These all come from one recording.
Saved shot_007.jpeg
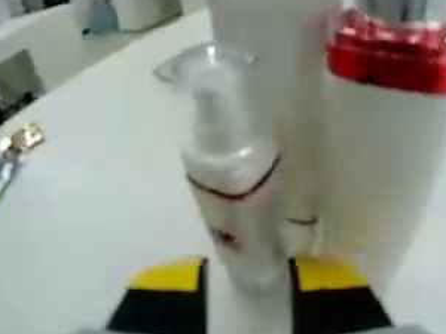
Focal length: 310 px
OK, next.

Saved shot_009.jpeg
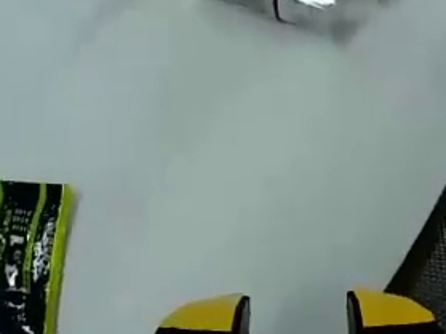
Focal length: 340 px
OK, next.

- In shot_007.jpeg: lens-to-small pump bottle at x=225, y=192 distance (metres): 0.100
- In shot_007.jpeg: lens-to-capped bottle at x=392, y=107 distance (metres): 0.064
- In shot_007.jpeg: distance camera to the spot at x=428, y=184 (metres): 0.075
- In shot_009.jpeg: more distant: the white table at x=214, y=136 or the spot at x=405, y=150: white table at x=214, y=136
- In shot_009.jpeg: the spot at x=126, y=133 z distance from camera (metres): 0.206
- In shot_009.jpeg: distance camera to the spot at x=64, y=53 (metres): 0.265
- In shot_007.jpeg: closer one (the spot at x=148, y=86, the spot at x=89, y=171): spot at x=89, y=171
